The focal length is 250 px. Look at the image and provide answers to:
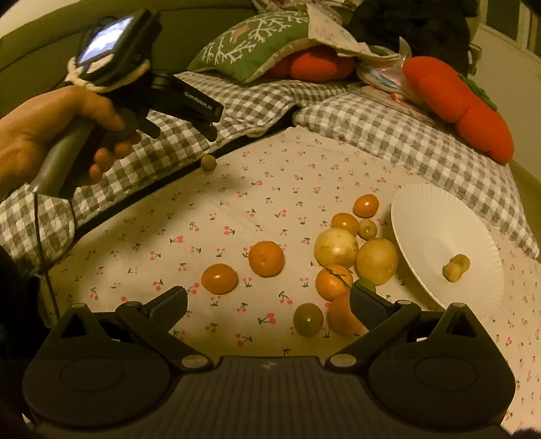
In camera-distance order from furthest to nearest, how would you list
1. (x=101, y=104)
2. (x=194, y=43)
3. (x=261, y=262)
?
(x=194, y=43), (x=261, y=262), (x=101, y=104)

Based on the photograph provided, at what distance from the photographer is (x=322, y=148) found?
0.463 meters

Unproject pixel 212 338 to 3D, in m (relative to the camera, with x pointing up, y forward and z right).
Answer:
(-0.103, 0.219, -0.054)

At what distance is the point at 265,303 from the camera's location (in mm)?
251

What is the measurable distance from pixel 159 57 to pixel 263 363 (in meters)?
0.947

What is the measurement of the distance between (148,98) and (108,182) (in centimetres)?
19.5

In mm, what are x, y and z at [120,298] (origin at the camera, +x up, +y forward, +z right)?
(-76, 238, -164)

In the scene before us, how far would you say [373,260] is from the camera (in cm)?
25.0

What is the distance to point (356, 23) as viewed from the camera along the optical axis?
2.641ft

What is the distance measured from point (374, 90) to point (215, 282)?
619mm

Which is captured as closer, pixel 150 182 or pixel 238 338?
pixel 238 338

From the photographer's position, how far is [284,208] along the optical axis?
1.148ft

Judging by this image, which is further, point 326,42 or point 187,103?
point 326,42

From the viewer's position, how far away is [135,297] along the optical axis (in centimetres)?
24.2

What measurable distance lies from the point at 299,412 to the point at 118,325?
67mm

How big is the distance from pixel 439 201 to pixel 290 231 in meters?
0.233

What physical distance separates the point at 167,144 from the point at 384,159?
404mm

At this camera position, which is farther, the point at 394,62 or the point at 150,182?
the point at 394,62

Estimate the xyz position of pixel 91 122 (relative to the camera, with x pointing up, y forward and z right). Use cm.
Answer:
(8.7, 15.3, -14.4)

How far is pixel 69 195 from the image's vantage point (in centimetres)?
16.1

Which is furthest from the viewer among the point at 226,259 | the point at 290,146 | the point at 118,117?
the point at 290,146

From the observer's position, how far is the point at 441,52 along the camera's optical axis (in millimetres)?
658

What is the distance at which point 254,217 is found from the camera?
335mm
